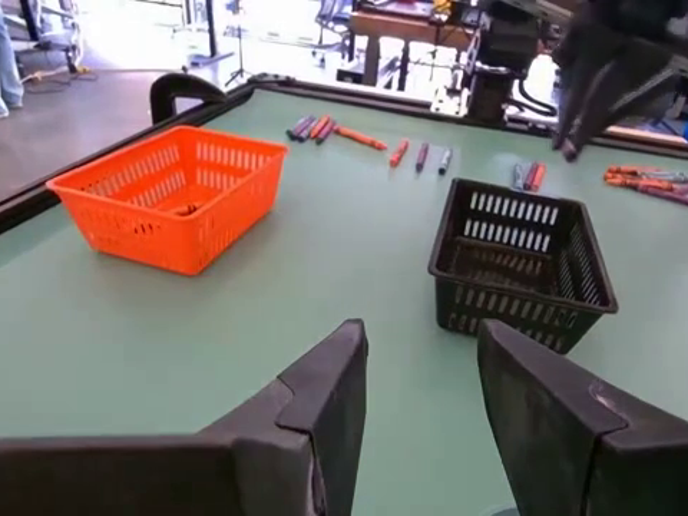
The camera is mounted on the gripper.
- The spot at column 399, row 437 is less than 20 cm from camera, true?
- No.
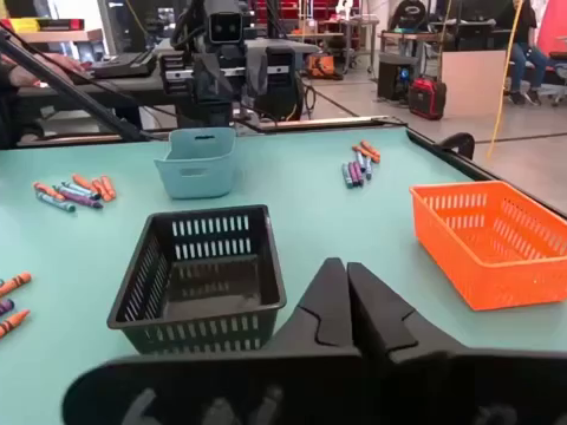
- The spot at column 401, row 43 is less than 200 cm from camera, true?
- No.
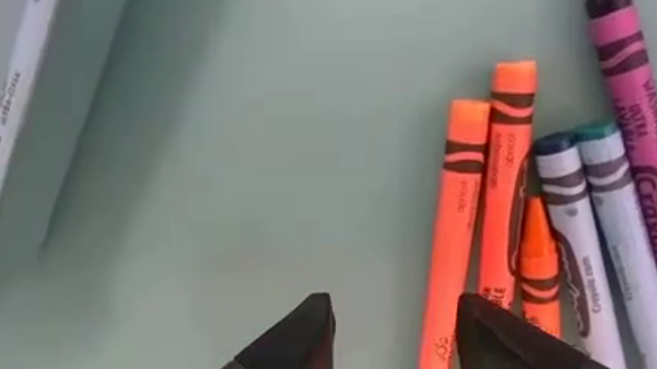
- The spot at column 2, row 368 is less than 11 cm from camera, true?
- No.
